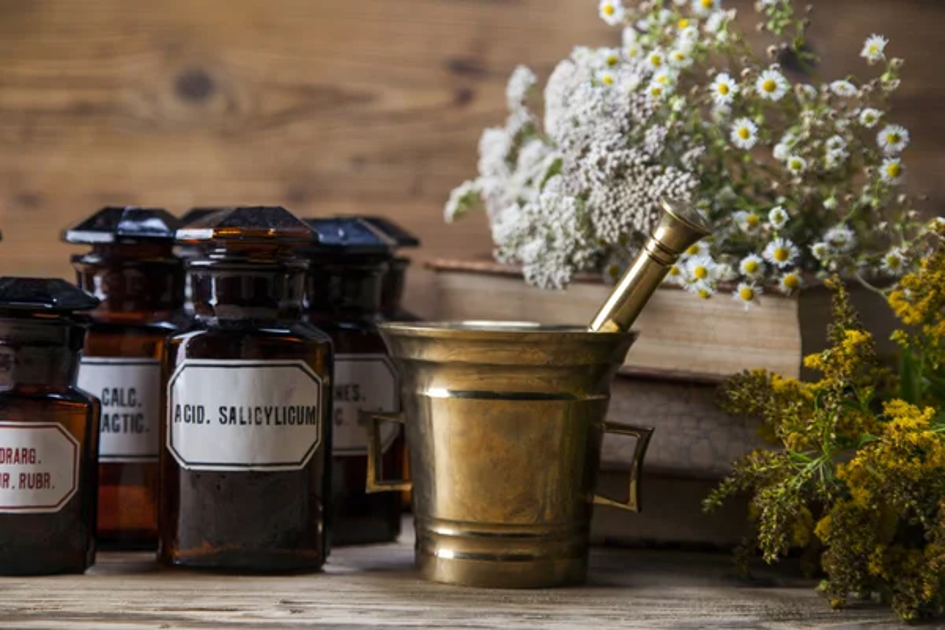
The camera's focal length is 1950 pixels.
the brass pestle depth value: 77.8 centimetres
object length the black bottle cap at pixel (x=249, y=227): 5.3 centimetres
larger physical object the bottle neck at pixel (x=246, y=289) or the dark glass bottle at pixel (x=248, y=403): the dark glass bottle
